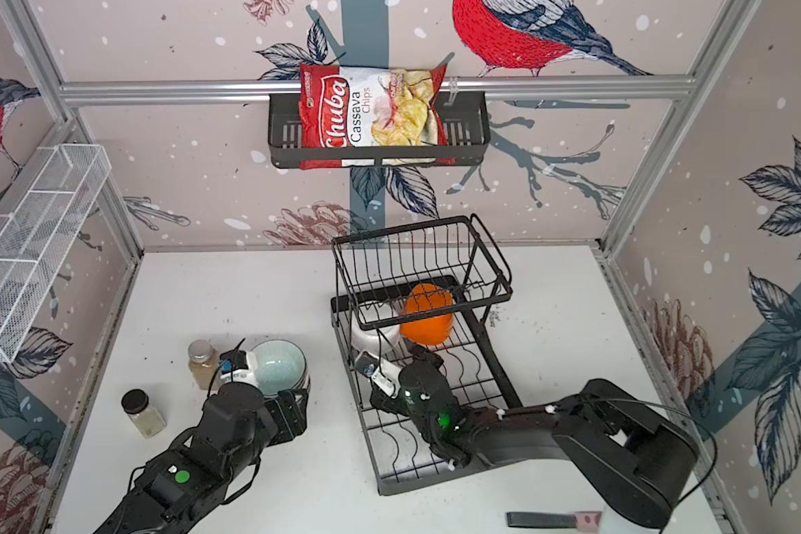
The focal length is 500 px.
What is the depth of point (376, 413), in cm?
92.7
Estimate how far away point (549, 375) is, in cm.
100.1
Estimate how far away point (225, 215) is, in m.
1.208
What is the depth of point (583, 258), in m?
1.211
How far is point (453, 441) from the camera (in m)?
0.697
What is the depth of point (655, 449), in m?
0.499
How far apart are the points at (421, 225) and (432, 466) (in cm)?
43.3
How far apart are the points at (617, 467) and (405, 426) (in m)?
0.470
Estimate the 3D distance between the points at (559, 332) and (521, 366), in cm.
12.5
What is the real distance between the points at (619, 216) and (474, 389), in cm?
59.0
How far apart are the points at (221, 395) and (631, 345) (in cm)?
88.1
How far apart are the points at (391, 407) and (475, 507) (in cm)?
22.2
